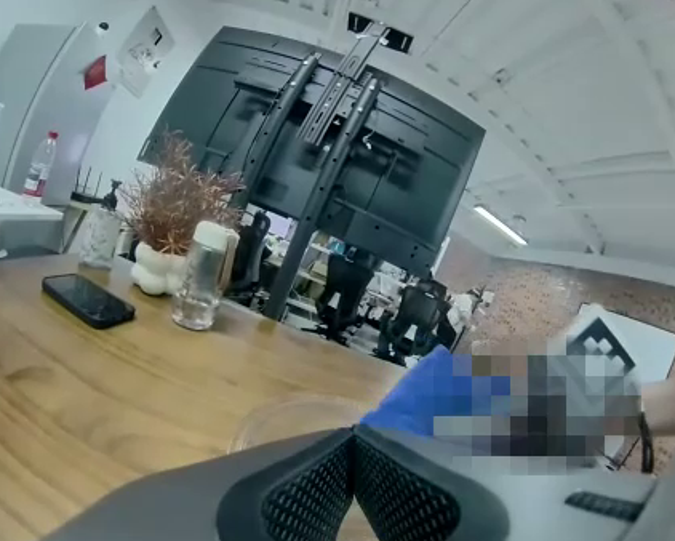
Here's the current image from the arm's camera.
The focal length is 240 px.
Looking through the camera, the plate at [290, 423] is about 217mm away.
When point [235, 450] and point [280, 247] are compared by distance to the camera, the closer is point [235, 450].
Measured point to point, the plate at [290, 423] and point [437, 184] are 883mm apart.
Point [437, 184] appears at a camera distance of 838mm.
The camera's distance to point [536, 216] comes out to 3203mm.
Measured from the camera, the farther of point [325, 333] and point [431, 194] is point [325, 333].
